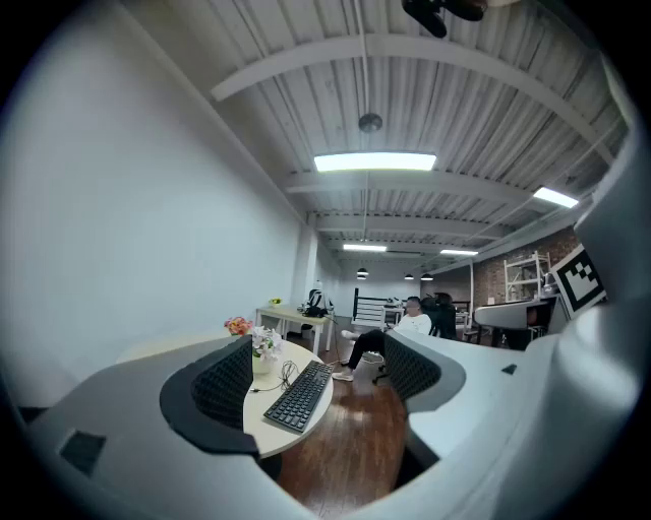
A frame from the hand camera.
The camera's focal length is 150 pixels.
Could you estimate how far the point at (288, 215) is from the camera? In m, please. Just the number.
2.82
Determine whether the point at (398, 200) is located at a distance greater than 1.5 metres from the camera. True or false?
True.
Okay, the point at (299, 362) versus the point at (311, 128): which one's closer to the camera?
point at (299, 362)
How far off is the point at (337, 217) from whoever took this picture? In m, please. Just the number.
3.70
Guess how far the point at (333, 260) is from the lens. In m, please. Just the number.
5.74
